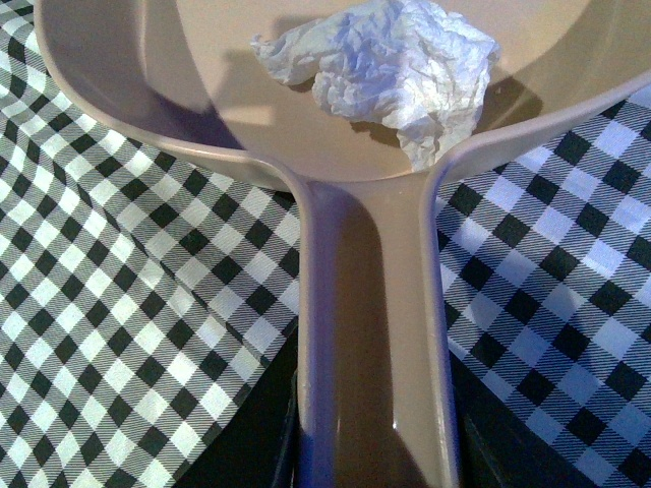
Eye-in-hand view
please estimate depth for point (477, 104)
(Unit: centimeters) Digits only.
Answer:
13.9
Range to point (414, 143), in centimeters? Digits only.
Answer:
14.5
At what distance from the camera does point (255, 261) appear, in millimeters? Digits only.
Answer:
168
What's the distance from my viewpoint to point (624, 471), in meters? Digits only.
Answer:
0.136
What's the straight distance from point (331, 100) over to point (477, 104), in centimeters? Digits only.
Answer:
5.2
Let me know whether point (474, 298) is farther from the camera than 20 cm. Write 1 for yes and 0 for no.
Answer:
0
